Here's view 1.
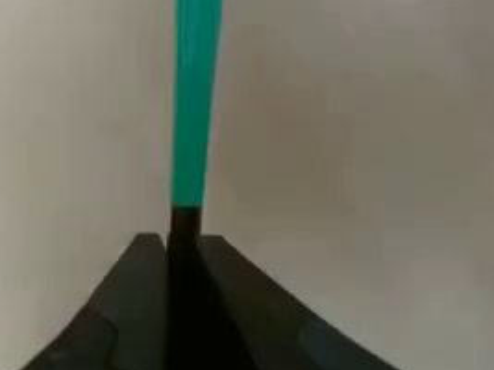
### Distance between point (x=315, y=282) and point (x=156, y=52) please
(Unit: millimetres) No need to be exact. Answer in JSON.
{"result_mm": 55}

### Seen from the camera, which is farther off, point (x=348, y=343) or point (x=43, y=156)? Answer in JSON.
{"result": "point (x=43, y=156)"}

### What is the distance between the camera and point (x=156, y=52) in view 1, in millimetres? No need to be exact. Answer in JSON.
{"result_mm": 109}

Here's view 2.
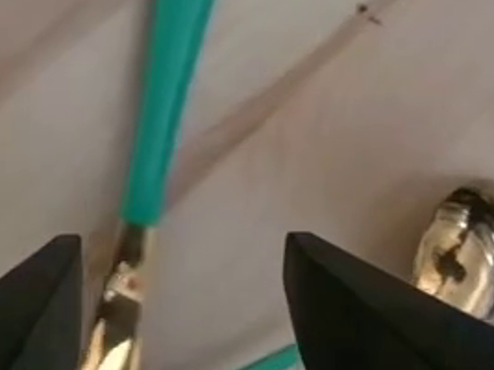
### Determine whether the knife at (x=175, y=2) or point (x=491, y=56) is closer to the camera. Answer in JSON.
{"result": "knife at (x=175, y=2)"}

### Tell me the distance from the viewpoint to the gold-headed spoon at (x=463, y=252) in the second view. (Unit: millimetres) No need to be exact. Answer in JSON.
{"result_mm": 191}

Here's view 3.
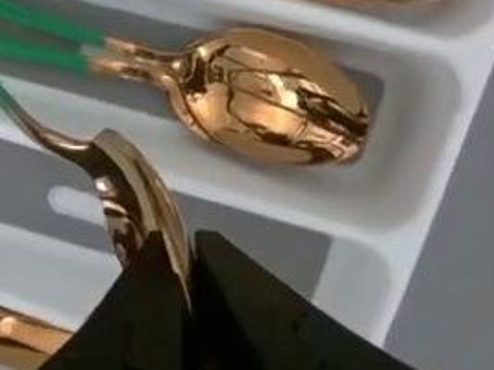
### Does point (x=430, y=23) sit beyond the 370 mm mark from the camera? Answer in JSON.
{"result": false}

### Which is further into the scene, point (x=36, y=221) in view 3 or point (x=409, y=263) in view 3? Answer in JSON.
{"result": "point (x=36, y=221) in view 3"}

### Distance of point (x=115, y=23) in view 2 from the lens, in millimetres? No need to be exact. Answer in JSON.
{"result_mm": 140}

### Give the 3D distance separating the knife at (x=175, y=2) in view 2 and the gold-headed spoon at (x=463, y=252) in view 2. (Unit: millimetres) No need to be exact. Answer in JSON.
{"result_mm": 112}

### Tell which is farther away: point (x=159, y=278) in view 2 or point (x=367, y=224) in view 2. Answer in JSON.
{"result": "point (x=367, y=224) in view 2"}

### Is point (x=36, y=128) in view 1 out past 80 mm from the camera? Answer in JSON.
{"result": true}

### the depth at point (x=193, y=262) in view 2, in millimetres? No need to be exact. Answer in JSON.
{"result_mm": 156}

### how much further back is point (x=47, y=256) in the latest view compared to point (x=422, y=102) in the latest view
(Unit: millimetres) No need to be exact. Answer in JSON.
{"result_mm": 38}

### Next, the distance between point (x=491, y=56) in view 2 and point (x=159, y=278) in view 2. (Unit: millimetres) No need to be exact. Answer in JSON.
{"result_mm": 128}

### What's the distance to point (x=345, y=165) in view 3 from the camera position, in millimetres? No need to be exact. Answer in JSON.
{"result_mm": 216}

